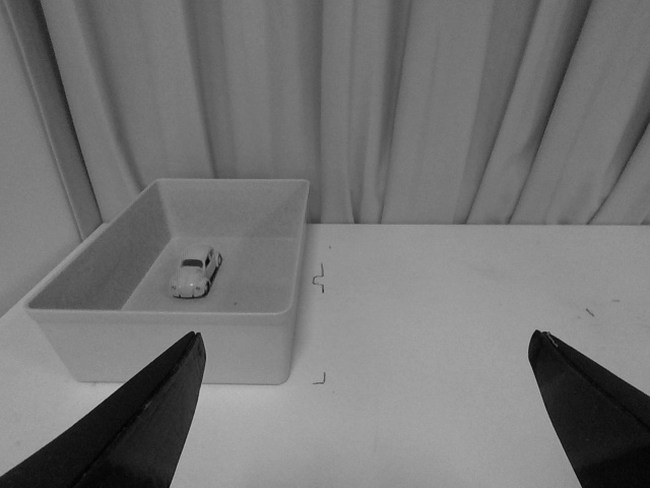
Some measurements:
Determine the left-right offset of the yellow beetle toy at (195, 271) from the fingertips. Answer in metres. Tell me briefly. It comes to 0.173 metres to the left.
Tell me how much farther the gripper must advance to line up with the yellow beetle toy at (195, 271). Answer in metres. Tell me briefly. 0.356 metres more.
